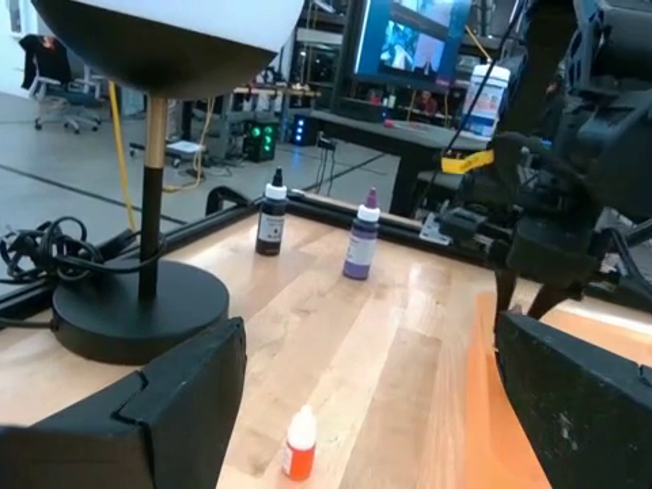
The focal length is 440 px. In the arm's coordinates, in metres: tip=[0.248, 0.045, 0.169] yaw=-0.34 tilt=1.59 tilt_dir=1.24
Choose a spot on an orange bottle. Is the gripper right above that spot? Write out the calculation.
Orange bottle: at (300, 443)
Going straight down, the gripper lands: below the picture
Error right in the picture ~ 0.003 m
Error up in the picture ~ 0.122 m
Picture right, in the arm's axes = (cos(yaw), sin(yaw)) = (cos(-0.34), sin(-0.34)) = (0.943, -0.333)
Picture up, in the arm's axes = (-sin(yaw), cos(yaw)) = (0.333, 0.943)
Move = error right * picture right + error up * picture up = 0.003 * (0.943, -0.333) + 0.122 * (0.333, 0.943) = (0.043, 0.114) m
New position = tip + move = (0.248, 0.045) + (0.043, 0.114) = (0.291, 0.159) m
Length of the move = sqrt(0.043**2 + 0.114**2) = 0.122 m
Lined up (within 0.02 m)? 0.122 >= 0.02, so no
